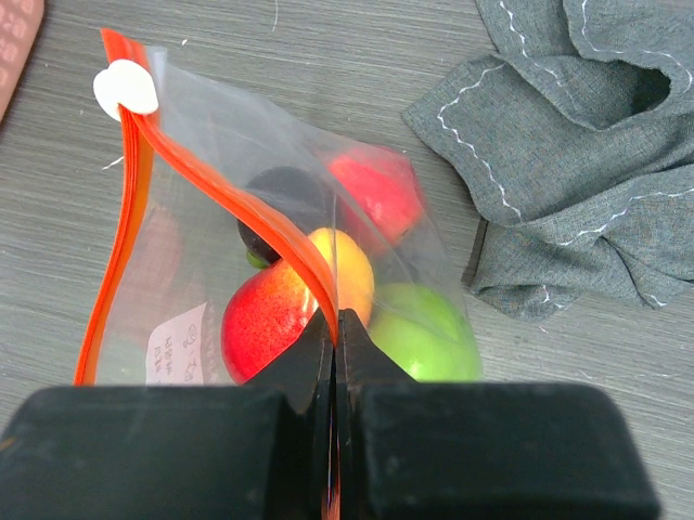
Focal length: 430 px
> How far does the crumpled grey cloth at (575, 163) sit from the surface at (409, 21) (cm)? Digits only.
17.7
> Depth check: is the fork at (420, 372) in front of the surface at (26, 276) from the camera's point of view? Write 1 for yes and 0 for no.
no fork in view
> Quick one: depth of the surface at (669, 286) (cm)? Digits only.
30.6
